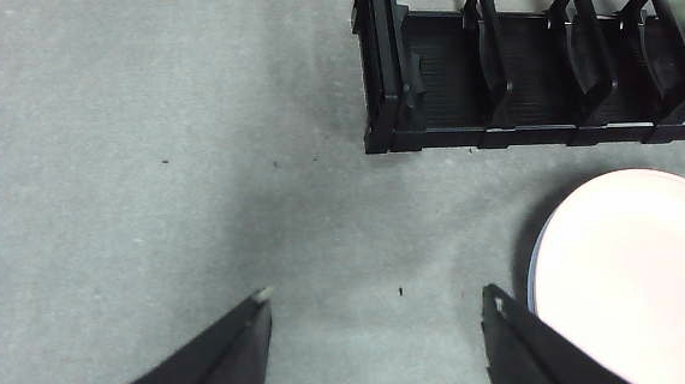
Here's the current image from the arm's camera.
Which vertical edge of the frame is not the closest one to the rack at [480, 76], right or left? -> Left.
Suppose the lens faces north horizontally: is the rack at [480, 76] more to the west or east of the image centre? -> East.
